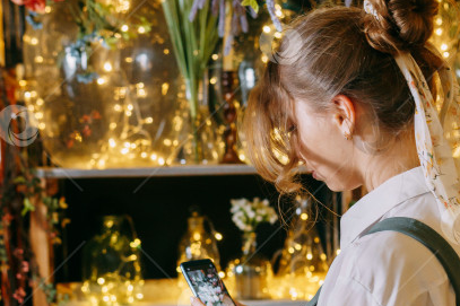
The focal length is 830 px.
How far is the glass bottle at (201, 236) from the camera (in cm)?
234.0
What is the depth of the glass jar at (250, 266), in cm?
226.8
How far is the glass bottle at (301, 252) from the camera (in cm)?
229.7
